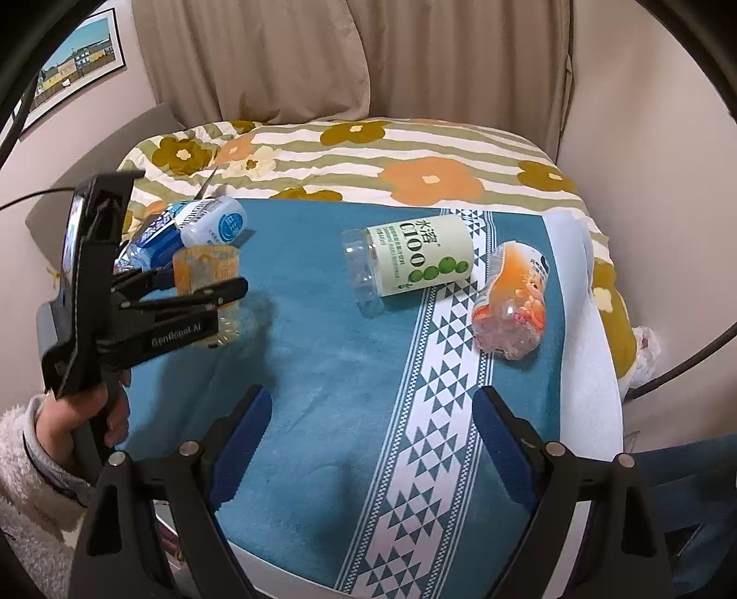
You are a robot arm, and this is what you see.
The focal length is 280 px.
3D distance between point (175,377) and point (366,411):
19.4 centimetres
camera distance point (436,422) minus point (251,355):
-4.6 centimetres
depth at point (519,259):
20.2 centimetres
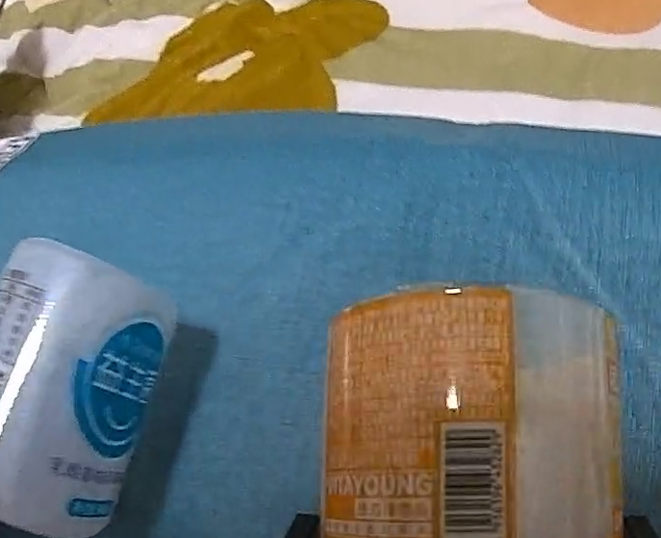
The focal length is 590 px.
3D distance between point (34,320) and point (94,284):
2.0 centimetres
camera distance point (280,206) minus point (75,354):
6.1 centimetres
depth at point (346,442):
9.5 centimetres
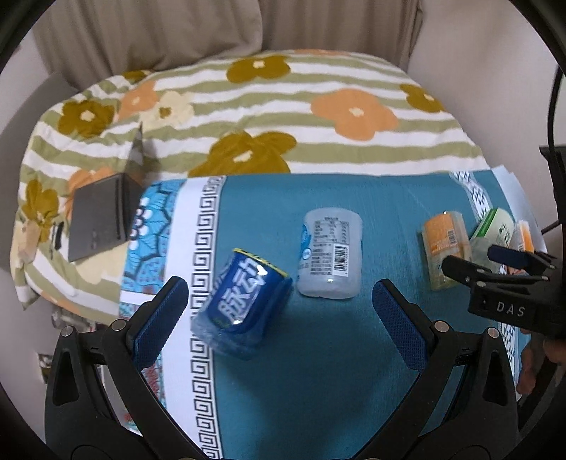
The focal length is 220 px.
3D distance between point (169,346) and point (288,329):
13.5 centimetres
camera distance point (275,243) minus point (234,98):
-43.0 centimetres
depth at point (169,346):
18.7 centimetres
